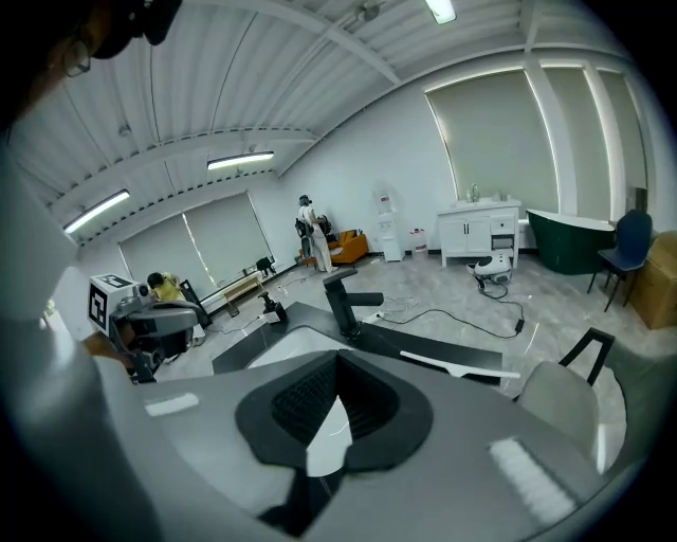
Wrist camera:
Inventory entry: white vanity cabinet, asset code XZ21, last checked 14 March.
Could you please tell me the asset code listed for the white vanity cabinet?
XZ21

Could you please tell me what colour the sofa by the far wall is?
The sofa by the far wall is orange.

Work out how far the spot at pixel [457, 366] is from the camera's viewpoint. Tell me briefly.
Roughly 0.25 m from the viewpoint.

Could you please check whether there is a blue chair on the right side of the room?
Yes, there is a blue chair on the right side of the room.

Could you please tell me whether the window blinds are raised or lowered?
Lowered

How far away does the spot at pixel [415, 235] sit from the point where this was shot? Tell me briefly.
That's 2.40 m.

